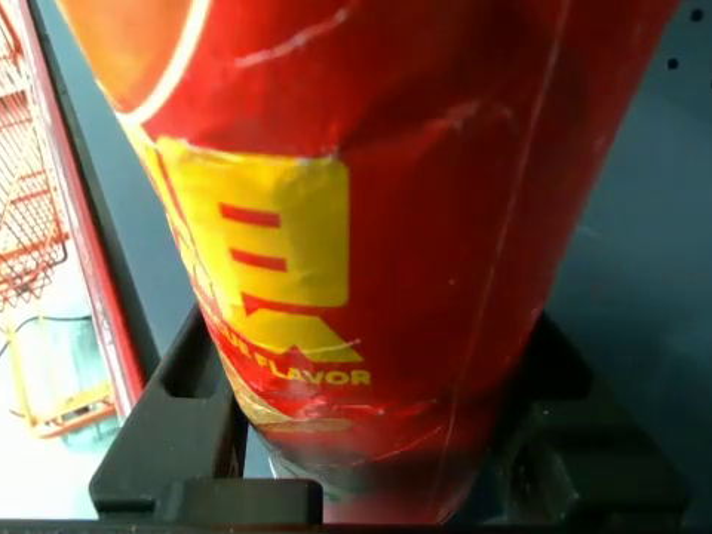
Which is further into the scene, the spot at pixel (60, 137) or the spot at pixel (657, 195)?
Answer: the spot at pixel (60, 137)
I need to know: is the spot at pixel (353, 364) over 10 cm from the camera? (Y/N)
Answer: N
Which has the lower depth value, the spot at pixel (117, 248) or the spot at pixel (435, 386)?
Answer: the spot at pixel (435, 386)
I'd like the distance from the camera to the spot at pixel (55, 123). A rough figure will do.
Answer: 31 cm
